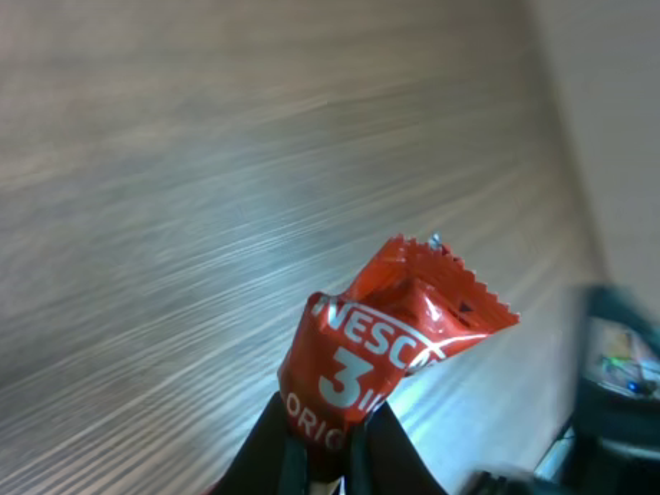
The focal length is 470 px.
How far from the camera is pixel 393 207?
1.230 ft

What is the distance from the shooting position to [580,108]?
578 mm

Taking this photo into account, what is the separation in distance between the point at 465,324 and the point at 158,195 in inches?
8.52

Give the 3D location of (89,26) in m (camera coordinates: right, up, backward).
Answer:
(-0.127, 0.116, -0.243)

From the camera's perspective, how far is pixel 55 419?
0.691 ft

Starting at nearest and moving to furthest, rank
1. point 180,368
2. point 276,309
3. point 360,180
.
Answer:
1. point 180,368
2. point 276,309
3. point 360,180

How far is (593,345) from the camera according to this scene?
18.0 centimetres

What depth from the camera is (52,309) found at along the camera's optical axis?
0.216 metres

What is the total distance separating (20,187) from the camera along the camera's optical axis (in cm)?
21.4

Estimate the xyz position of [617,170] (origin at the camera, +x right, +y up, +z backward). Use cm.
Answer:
(35.7, 9.6, -57.5)

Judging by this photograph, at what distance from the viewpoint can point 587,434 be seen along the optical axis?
7.89 inches

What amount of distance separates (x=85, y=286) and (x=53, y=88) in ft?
0.326

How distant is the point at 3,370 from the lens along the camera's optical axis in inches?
7.92

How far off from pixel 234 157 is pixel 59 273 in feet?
0.392

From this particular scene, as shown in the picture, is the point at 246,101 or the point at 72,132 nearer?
the point at 72,132

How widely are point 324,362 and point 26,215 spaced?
0.658 ft

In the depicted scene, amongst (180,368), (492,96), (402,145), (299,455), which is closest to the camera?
(299,455)

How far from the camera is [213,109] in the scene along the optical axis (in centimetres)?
28.4

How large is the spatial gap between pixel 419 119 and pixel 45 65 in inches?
11.27

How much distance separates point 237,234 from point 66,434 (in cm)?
13.5

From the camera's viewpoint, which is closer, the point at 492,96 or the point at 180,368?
the point at 180,368

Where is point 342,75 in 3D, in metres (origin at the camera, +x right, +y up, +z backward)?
(0.009, 0.132, -0.357)

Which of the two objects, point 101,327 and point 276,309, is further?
point 276,309
